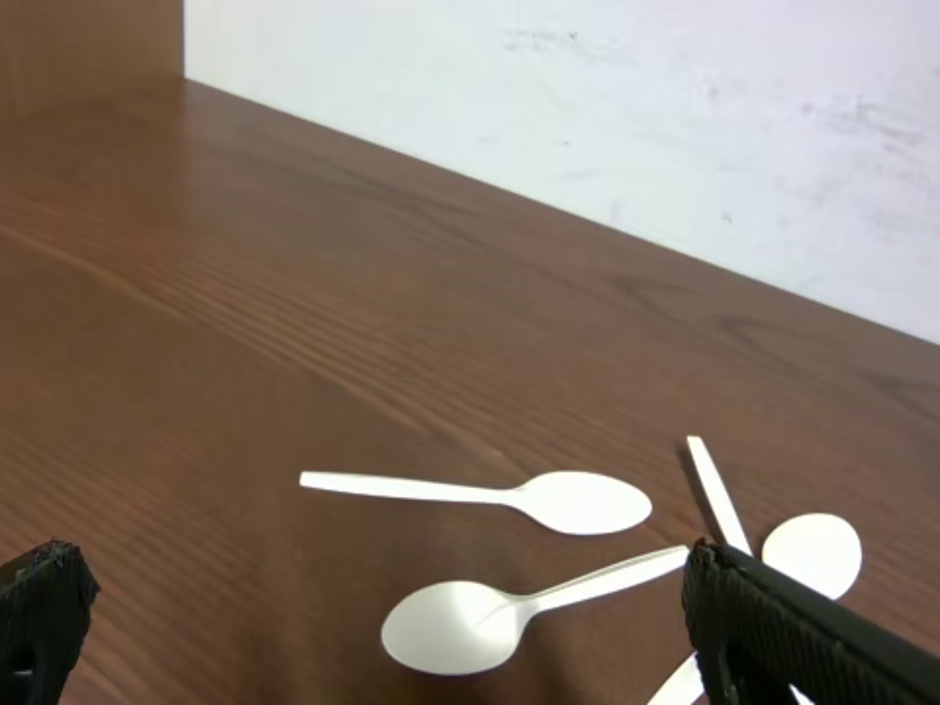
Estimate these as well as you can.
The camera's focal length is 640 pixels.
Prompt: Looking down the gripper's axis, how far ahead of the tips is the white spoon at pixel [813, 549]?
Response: 6.5 in.

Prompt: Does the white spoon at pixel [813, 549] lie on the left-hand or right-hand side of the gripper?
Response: Right.

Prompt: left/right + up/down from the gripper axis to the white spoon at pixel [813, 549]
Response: Right 8.4 in and down 6.0 in.

